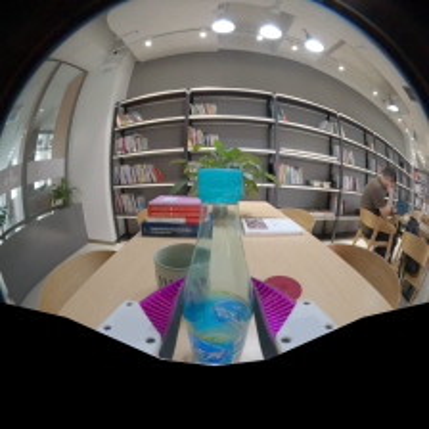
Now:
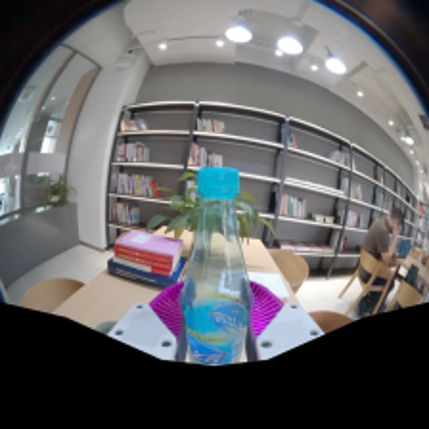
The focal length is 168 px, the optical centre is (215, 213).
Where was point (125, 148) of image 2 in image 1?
[123, 141]
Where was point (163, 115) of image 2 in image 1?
[156, 106]
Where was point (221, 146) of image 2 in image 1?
[216, 127]
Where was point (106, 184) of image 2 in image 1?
[109, 178]
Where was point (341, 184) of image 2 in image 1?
[333, 151]
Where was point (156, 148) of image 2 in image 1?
[153, 136]
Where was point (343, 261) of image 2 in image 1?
[345, 224]
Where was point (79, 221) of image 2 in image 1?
[86, 219]
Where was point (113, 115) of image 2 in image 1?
[108, 113]
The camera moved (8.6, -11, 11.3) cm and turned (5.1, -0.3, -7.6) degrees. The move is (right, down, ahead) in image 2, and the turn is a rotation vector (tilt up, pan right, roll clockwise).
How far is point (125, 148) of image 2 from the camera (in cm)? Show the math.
In image 1: (123, 141)
Lens distortion: too large to triangulate
Depth by eye ≈ 188.5 cm
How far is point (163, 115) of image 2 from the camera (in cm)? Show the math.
In image 1: (156, 106)
Lens distortion: too large to triangulate
Depth by eye ≈ 197.5 cm
